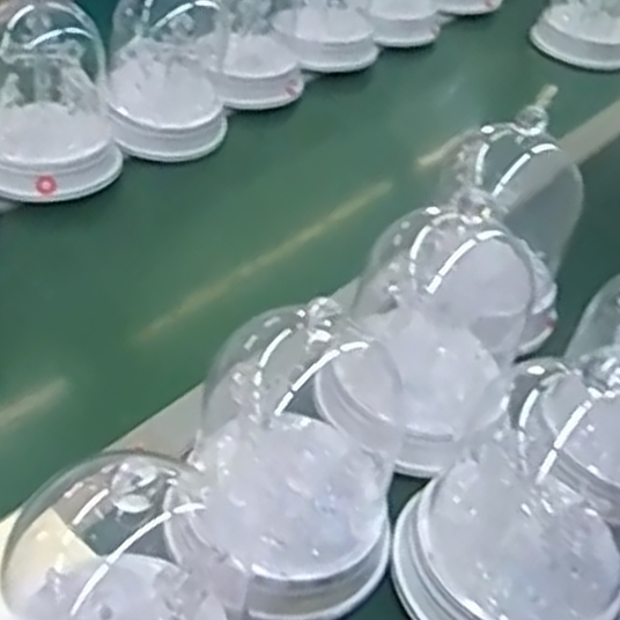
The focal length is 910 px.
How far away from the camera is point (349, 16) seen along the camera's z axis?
1231 millimetres

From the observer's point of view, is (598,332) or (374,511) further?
(598,332)

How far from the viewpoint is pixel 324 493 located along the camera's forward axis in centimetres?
61.8

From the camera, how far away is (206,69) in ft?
3.348

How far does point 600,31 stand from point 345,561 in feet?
3.504

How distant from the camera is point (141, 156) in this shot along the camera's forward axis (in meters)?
0.991

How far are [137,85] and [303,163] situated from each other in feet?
0.809

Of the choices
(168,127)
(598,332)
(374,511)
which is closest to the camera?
(374,511)

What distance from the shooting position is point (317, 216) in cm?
115.9

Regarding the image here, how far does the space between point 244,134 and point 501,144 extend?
409 millimetres

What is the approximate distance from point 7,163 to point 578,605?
0.645m

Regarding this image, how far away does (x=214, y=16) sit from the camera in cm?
107.8

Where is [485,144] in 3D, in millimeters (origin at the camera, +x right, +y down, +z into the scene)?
(149, -143, 783)

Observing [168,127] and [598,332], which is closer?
[598,332]

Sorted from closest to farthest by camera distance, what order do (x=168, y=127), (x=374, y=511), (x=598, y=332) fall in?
(x=374, y=511)
(x=598, y=332)
(x=168, y=127)

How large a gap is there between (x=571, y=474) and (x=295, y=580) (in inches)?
7.97

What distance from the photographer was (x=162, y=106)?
1.007m

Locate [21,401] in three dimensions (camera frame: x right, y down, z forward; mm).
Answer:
(-277, 87, 865)

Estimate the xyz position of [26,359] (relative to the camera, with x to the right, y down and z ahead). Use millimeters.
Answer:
(-274, 47, 865)

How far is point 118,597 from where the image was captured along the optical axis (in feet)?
1.705

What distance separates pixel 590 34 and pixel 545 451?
1.019 m

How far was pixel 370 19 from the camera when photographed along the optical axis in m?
1.228
